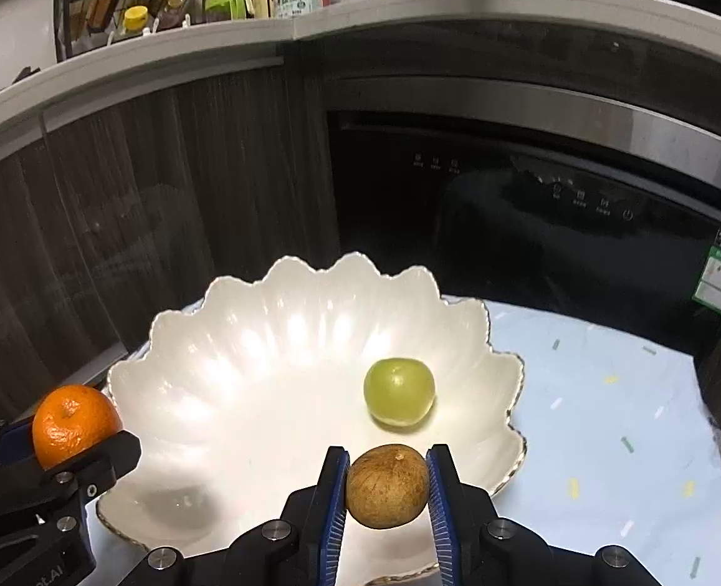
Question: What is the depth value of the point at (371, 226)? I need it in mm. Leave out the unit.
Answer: 610

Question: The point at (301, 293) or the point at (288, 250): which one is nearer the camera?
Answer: point at (301, 293)

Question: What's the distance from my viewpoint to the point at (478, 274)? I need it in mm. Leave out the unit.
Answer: 507

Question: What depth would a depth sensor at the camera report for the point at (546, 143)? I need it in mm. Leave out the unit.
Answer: 357

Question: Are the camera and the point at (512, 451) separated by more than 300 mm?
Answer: No

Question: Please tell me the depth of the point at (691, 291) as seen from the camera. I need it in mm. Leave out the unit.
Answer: 292

